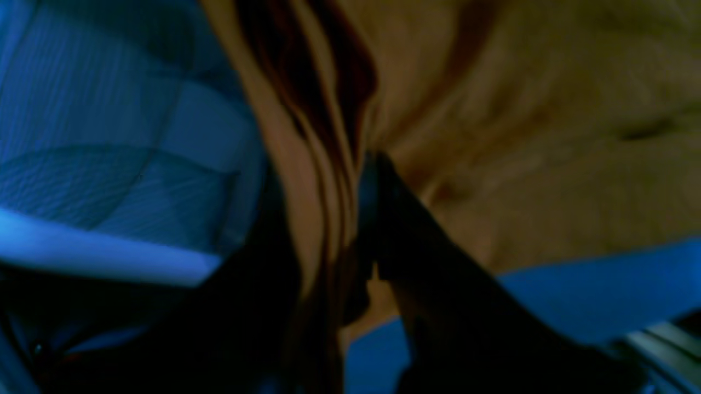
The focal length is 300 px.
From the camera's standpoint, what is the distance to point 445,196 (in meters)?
0.14

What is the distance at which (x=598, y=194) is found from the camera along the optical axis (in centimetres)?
14.9

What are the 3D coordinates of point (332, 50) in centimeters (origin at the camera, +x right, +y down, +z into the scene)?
(-0.9, -5.4, 10.7)

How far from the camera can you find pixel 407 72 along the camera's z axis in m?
0.12

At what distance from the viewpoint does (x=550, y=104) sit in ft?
0.44

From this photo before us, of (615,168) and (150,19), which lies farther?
(615,168)

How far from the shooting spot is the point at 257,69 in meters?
0.11

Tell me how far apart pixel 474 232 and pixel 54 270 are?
0.17 meters

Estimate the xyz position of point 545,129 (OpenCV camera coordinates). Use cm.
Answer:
(8.6, -3.2, 13.6)

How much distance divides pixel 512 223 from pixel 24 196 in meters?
0.21

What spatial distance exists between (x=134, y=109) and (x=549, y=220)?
0.19 meters

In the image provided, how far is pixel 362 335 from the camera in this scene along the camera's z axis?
15.0cm

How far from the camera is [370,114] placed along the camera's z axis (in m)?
0.11

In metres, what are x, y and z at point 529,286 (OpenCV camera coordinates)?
(0.092, 0.046, 0.158)

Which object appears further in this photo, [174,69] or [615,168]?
[615,168]

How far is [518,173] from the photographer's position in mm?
142

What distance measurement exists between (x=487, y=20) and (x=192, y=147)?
0.13 m

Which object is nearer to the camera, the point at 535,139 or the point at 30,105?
the point at 30,105

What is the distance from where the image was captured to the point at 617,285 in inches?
6.73

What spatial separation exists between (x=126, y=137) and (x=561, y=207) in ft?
0.64

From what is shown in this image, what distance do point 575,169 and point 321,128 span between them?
0.13 m
